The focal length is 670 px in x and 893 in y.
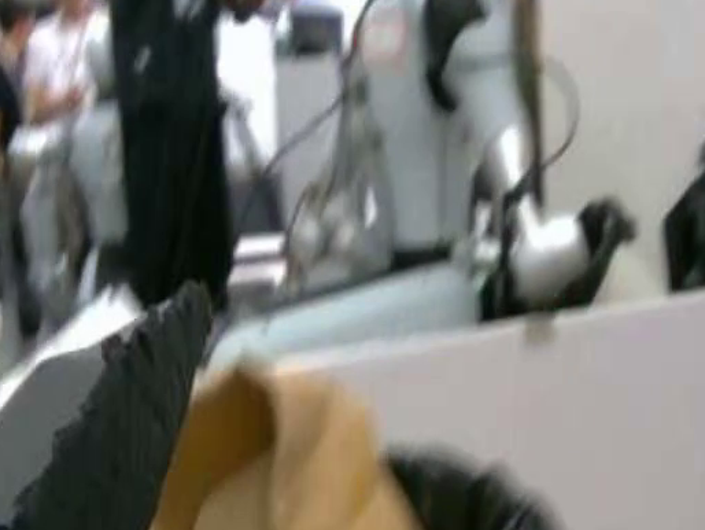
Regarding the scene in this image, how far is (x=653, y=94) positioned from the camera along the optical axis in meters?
1.711

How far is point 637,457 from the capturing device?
899mm

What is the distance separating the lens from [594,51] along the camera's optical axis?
6.286 feet

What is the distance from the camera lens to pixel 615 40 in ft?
6.010

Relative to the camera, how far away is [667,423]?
91.5 cm

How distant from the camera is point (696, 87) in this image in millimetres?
1576

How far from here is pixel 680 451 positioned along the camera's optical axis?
3.031ft

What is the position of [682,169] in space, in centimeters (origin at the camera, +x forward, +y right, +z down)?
(163.0, 84.9, -18.5)

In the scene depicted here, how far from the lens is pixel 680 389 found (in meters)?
0.922

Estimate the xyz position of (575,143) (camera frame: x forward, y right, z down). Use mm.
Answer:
(2019, 698, -283)

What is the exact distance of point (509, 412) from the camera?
2.740 ft

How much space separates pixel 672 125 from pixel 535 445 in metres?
1.093

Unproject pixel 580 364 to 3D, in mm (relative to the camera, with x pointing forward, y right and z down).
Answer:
(867, 311, 101)
